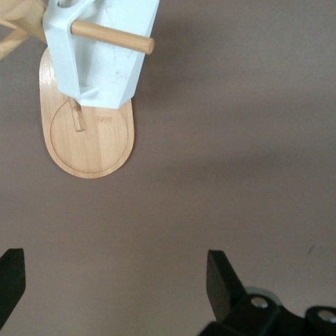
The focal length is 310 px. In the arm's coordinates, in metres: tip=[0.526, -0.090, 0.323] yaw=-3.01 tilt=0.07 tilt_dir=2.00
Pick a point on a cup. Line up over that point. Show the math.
Cup: pixel (125, 8)
Where the gripper would land: (124, 159)
Error right in the image ≈ 0.009 m
Error up in the image ≈ 0.149 m
Image right, in the arm's axes = (cos(yaw), sin(yaw)) = (cos(-3.01), sin(-3.01)) = (-0.991, -0.131)
Image up, in the arm's axes = (-sin(yaw), cos(yaw)) = (0.131, -0.991)
Move = error right × image right + error up × image up = 0.009 × (-0.991, -0.131) + 0.149 × (0.131, -0.991) = (0.011, -0.149) m
Goal = tip + move = (0.526, -0.090) + (0.011, -0.149) = (0.537, -0.239) m
Length of the move = √(0.011² + (-0.149)²) = 0.149 m
Already lined up (within 0.02 m)? 0.149 ≥ 0.02, so no
